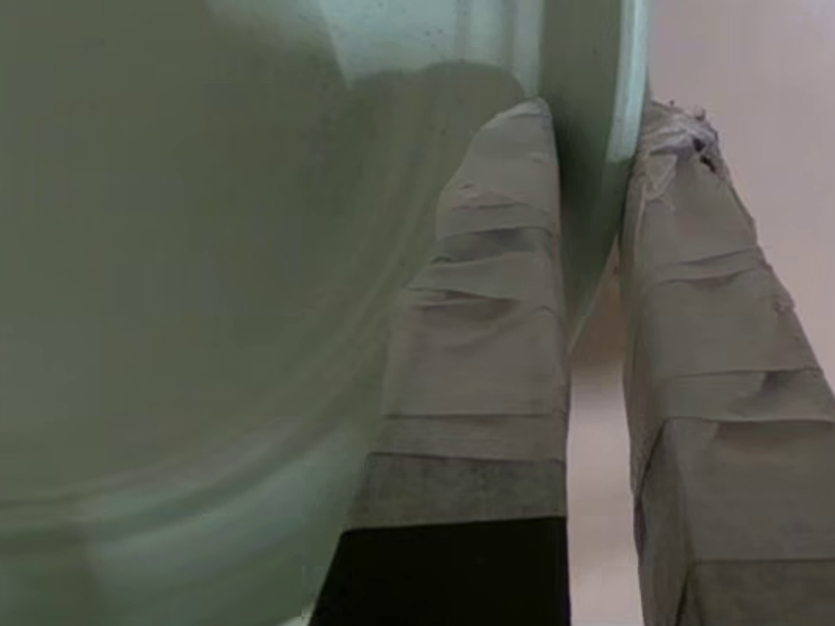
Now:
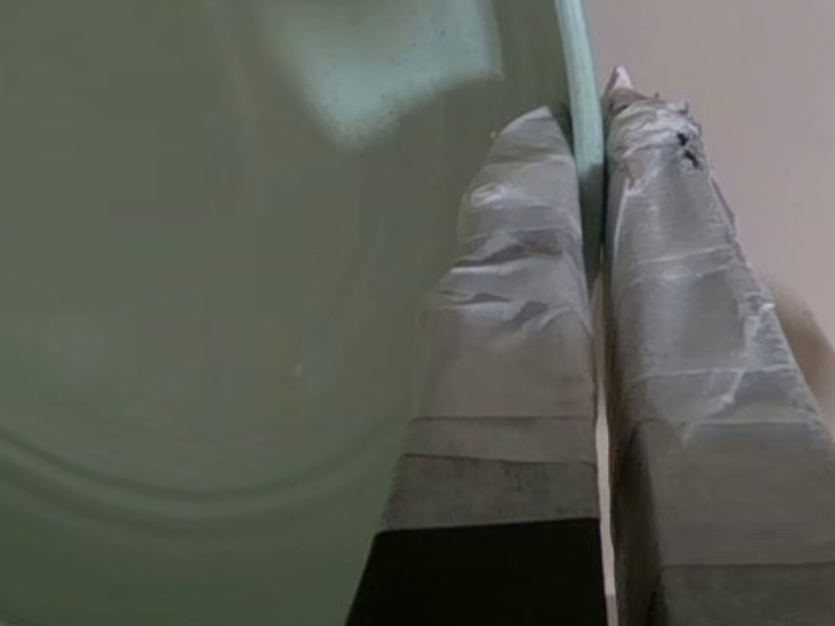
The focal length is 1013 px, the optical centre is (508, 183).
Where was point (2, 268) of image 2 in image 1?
out of view
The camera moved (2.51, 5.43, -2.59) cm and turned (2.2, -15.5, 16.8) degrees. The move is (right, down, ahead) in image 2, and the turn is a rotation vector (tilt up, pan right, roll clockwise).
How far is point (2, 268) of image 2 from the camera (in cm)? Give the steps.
In image 1: out of view, so can't triangulate
Depth ≈ 19.8 cm
